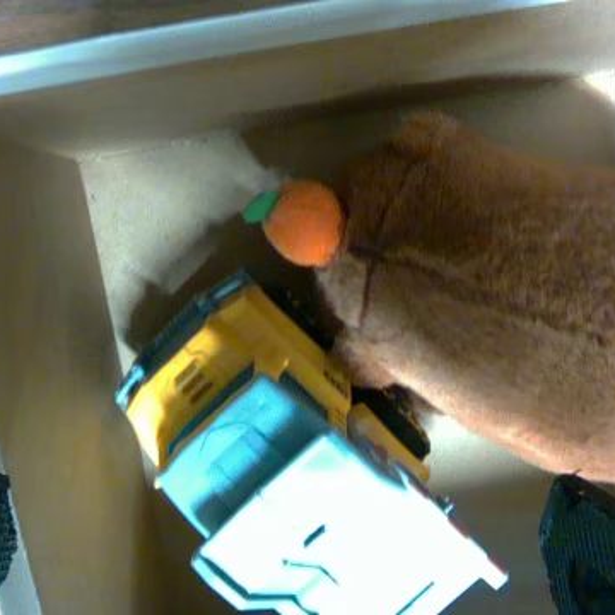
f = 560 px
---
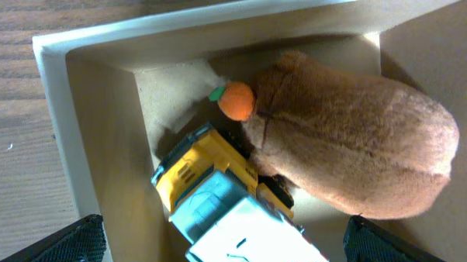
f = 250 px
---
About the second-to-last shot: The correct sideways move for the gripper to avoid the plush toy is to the left.
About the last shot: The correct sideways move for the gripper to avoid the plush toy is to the left.
